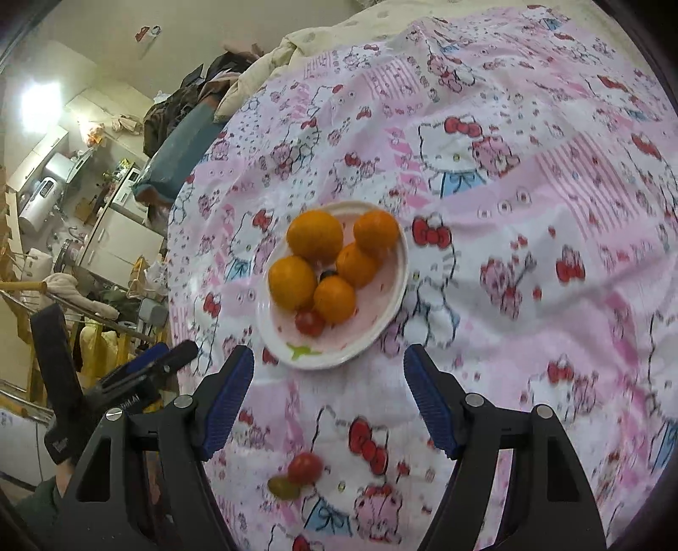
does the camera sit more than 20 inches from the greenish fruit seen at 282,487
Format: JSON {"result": false}
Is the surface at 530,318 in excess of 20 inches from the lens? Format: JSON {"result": false}
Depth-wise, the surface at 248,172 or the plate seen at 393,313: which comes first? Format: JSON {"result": "plate seen at 393,313"}
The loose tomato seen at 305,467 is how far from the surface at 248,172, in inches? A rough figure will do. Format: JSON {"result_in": 18}
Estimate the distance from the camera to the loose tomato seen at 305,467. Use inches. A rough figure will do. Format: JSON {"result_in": 8}
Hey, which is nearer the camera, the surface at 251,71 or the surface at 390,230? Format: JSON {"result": "surface at 390,230"}
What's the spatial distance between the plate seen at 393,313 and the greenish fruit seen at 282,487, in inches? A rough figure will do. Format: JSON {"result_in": 8}
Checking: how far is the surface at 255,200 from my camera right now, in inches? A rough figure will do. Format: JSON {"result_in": 18}
